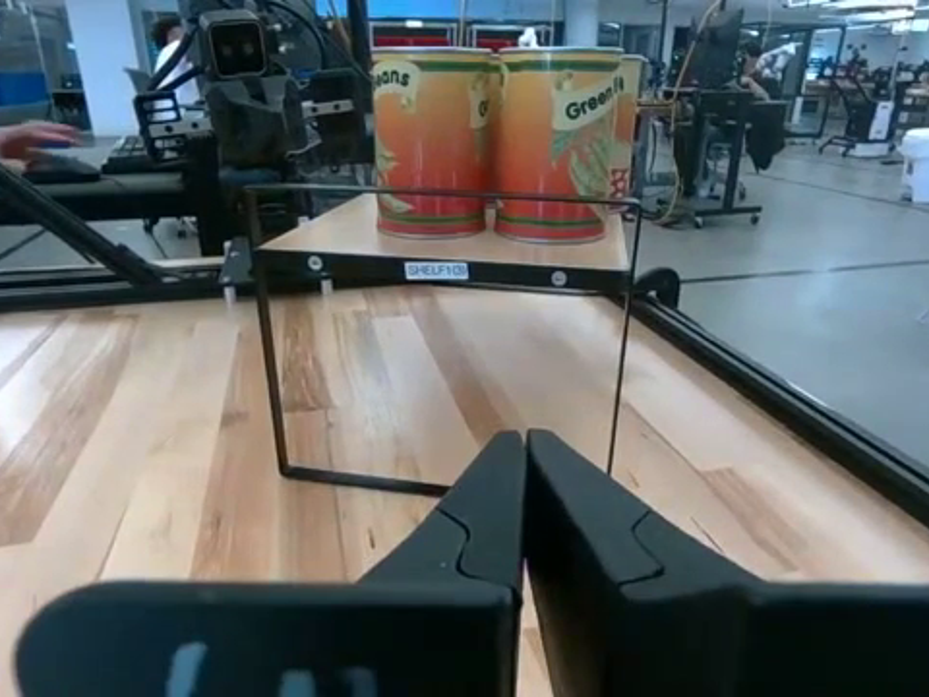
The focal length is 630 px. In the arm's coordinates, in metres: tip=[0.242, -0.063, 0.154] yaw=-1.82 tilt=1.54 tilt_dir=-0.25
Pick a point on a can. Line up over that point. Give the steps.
Can: pixel (430, 80)
Spot straight below the gripper: below the image
Error right in the image ≈ -0.029 m
Error up in the image ≈ 0.279 m
Image right, in the arm's axes = (cos(yaw), sin(yaw)) = (cos(-1.82), sin(-1.82)) = (-0.247, -0.969)
Image up, in the arm's axes = (-sin(yaw), cos(yaw)) = (0.969, -0.247)
Move = error right · image right + error up · image up = -0.029 · (-0.247, -0.969) + 0.279 · (0.969, -0.247) = (0.278, -0.041) m
Target = tip + move = (0.242, -0.063) + (0.278, -0.041) = (0.520, -0.104) m
Distance to move = √(0.278² + (-0.041)²) = 0.281 m
Lined up already (within 0.02 m)? 0.281 ≥ 0.02, so no
